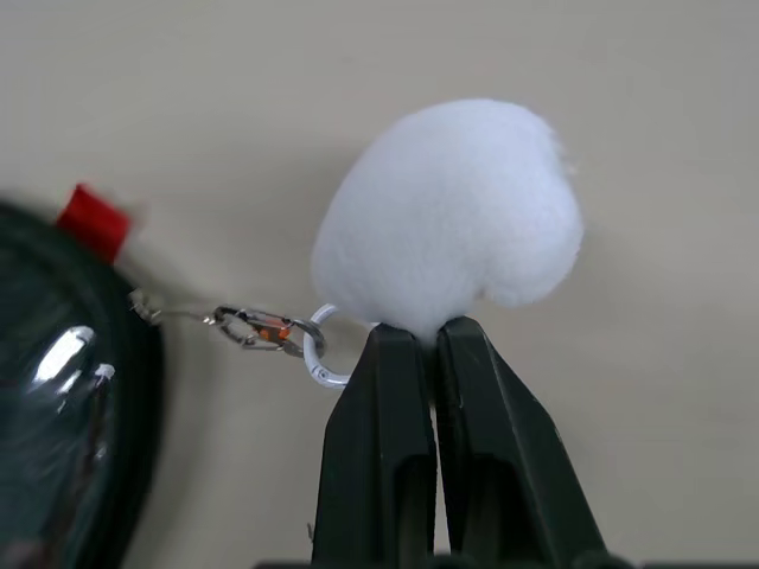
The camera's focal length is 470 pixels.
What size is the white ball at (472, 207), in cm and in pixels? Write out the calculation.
Actual size ≈ 5.6 cm
Endpoints: (312, 270), (562, 173)
Apparent size = √((562 − 312)² + (270 − 173)²) = 268 px
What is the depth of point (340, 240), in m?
0.10
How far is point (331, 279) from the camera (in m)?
0.10
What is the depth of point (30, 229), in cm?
16.2
